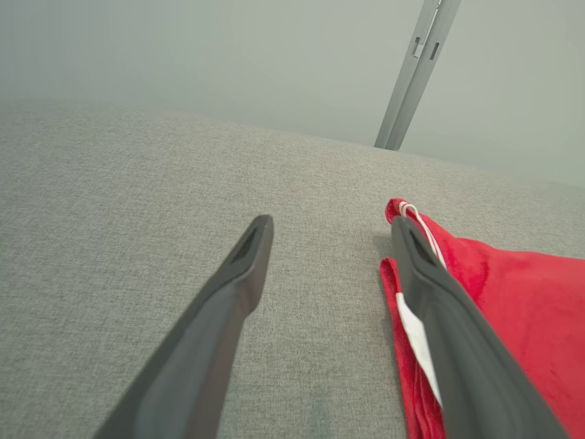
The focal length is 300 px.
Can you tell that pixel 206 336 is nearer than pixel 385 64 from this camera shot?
Yes

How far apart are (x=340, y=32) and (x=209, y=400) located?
2.234 ft

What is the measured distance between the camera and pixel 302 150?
37.0 centimetres

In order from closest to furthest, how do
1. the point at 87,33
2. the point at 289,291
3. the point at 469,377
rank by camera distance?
the point at 469,377 → the point at 289,291 → the point at 87,33

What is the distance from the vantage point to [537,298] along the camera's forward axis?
8.27 inches

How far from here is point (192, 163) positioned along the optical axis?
0.981ft

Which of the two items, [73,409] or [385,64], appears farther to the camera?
[385,64]

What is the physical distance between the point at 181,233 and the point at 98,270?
0.181ft

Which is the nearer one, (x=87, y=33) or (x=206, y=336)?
(x=206, y=336)

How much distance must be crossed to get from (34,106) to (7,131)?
76 millimetres

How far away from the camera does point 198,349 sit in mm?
64

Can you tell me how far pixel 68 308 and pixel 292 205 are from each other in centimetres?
17.1

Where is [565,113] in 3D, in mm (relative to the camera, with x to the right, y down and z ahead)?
(704, -273, 674)

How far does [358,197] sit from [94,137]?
277 millimetres

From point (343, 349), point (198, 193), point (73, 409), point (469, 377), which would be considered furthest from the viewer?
point (198, 193)

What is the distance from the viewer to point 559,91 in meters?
0.64

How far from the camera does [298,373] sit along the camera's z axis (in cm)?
16.6

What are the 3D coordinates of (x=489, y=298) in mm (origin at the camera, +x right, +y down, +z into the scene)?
(145, 59, 206)

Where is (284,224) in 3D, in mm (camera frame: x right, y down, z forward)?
(-6, 3, 251)

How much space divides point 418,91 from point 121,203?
66.7 cm

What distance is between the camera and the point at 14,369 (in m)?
0.15

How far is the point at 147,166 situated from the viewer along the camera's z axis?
0.933 feet

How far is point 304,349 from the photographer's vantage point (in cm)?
17.6
